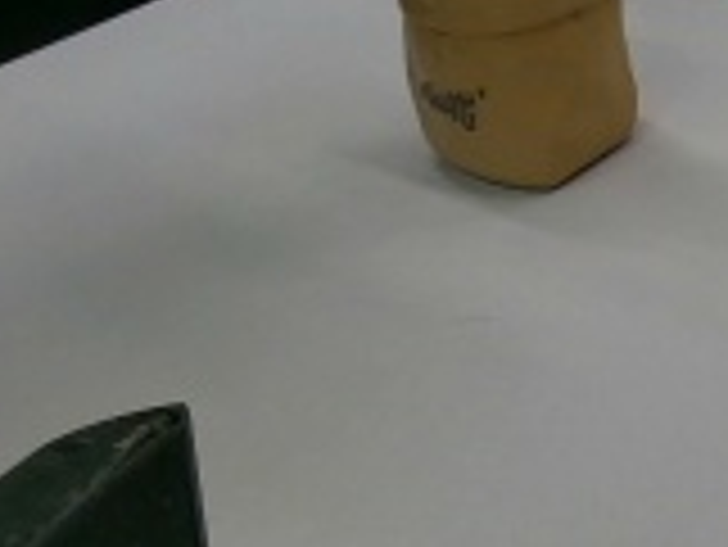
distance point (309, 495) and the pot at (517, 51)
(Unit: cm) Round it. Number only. 16
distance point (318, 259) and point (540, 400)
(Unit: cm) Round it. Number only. 12
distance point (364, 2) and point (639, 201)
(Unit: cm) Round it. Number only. 29
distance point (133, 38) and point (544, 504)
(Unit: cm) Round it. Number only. 48
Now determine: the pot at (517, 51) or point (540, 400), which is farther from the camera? pot at (517, 51)
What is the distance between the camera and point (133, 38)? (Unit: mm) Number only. 629
